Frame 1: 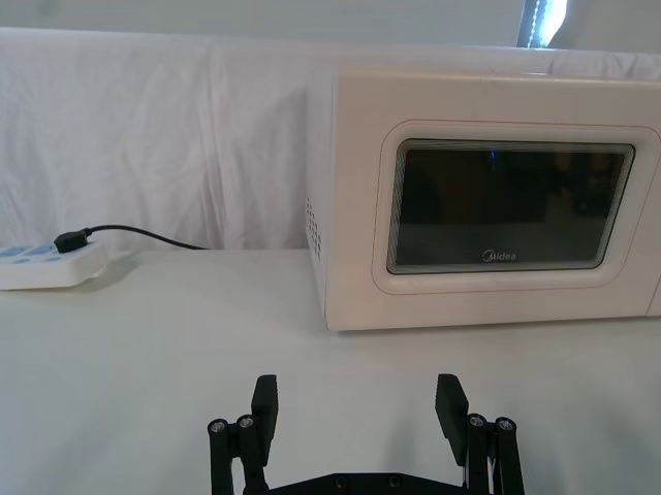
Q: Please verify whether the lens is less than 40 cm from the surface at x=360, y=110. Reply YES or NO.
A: YES
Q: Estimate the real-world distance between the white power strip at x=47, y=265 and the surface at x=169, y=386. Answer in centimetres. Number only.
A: 25.8
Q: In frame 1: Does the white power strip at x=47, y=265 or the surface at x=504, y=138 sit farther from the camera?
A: white power strip at x=47, y=265
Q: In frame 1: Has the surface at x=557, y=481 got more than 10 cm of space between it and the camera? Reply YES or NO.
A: YES
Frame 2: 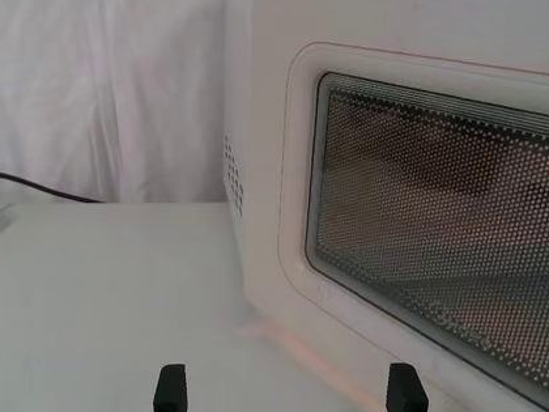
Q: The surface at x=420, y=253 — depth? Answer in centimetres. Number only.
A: 26.8
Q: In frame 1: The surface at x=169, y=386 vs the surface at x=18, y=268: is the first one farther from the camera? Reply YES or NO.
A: NO
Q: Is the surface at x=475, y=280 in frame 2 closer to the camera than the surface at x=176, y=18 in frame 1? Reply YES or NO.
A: YES
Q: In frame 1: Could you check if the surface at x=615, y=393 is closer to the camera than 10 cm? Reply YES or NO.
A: NO
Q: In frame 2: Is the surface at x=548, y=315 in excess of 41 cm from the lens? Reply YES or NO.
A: NO
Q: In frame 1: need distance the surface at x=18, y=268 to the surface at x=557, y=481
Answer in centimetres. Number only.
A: 57.1
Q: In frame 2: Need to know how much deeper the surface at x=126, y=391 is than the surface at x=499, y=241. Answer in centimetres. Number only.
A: 9.3
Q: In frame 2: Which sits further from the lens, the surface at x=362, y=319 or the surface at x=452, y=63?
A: surface at x=362, y=319
